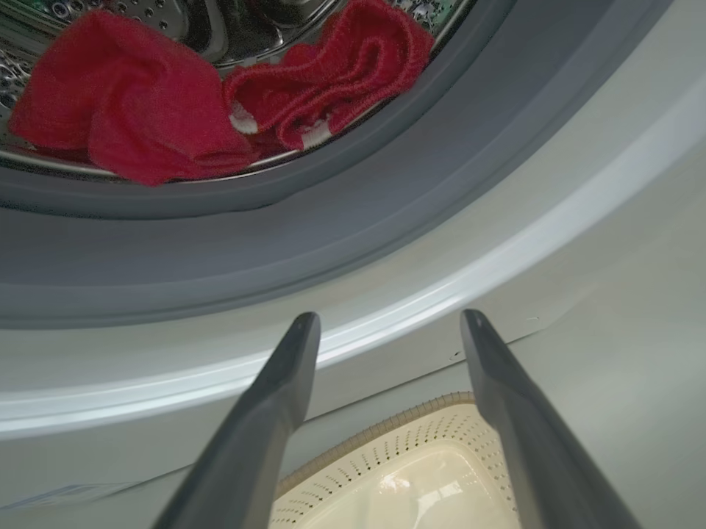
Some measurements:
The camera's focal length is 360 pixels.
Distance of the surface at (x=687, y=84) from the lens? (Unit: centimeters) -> It's 13.1 centimeters away.
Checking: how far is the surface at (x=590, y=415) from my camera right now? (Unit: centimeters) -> The surface at (x=590, y=415) sits about 40.4 centimeters away.
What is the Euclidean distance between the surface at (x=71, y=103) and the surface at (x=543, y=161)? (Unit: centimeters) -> That's roughly 19.7 centimeters.
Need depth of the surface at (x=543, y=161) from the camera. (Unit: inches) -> Roughly 6.0 inches from the viewpoint.
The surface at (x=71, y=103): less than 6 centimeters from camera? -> no
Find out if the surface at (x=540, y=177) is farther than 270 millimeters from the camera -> no
